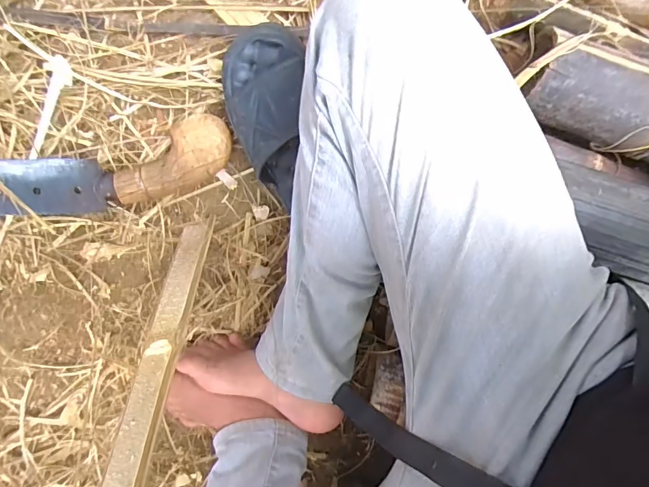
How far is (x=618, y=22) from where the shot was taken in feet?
1.542

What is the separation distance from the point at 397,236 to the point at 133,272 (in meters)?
0.380

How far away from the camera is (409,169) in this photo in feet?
0.970

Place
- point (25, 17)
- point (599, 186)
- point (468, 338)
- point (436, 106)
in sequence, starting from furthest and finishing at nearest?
point (25, 17) > point (599, 186) > point (468, 338) > point (436, 106)

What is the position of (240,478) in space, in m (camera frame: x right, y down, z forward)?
(-0.092, 0.258, 0.428)

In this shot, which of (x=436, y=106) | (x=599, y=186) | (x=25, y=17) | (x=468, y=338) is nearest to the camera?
(x=436, y=106)

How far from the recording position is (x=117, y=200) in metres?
0.499

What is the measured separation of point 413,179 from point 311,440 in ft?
1.418

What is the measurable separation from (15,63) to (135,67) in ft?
0.512

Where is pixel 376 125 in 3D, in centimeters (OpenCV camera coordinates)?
(3.6, -8.2, 29.1)

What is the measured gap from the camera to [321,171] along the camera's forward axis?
1.093ft

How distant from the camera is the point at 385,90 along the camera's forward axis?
0.281 meters

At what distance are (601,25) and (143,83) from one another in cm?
51.4

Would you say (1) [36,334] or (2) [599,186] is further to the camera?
(1) [36,334]

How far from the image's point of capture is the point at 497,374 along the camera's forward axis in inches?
12.25

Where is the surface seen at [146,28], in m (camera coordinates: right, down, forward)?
(-0.218, -0.261, 0.495)

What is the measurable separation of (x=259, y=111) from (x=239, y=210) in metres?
0.136

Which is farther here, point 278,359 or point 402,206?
point 278,359

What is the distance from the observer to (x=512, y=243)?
0.979ft

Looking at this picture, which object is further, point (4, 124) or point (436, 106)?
point (4, 124)

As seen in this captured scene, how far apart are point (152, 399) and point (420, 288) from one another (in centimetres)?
25.3

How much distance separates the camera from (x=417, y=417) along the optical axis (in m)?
0.339

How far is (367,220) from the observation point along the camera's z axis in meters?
0.344
